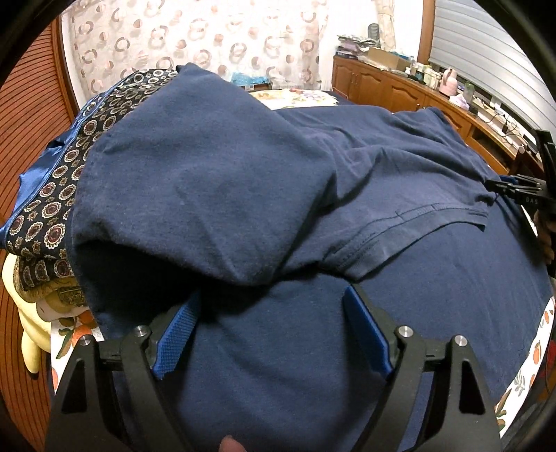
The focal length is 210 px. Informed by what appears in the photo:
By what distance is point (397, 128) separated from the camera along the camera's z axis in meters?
0.230

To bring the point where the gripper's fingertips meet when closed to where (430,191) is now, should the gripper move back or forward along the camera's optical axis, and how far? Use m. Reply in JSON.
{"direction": "forward", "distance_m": 0.034}

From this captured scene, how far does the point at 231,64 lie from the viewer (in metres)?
1.331

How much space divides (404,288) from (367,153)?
12.5 centimetres

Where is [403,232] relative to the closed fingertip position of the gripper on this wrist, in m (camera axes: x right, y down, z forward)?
(0.094, -0.037, 0.003)

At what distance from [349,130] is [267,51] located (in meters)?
1.800

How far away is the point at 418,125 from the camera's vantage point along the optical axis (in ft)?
0.749

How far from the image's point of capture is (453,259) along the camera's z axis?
0.124m

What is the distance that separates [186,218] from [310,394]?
10.1 centimetres

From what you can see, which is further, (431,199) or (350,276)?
(431,199)

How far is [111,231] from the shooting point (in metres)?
0.070

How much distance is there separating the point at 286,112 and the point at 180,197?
7.82 inches

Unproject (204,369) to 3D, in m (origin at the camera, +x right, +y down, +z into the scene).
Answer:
(-0.034, 0.068, 0.090)

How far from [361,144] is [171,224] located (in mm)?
193

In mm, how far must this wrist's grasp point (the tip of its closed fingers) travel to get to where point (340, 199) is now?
82

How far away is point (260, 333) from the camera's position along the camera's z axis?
0.101 meters

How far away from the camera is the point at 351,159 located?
0.563 ft

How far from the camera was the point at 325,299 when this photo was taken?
0.370 ft

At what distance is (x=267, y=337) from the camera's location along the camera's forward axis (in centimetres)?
10.0

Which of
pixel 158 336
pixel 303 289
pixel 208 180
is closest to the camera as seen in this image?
pixel 158 336

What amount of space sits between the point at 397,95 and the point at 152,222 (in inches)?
67.31

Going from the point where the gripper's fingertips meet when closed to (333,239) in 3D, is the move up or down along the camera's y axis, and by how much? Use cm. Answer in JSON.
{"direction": "up", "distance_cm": 3.2}

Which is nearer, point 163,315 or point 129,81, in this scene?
point 163,315

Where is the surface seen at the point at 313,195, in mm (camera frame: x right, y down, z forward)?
(24, -23, 122)

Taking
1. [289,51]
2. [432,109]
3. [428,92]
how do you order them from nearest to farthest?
[432,109], [428,92], [289,51]

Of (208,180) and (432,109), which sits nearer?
(208,180)

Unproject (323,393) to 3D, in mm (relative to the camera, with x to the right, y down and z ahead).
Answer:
(25, 77, 81)
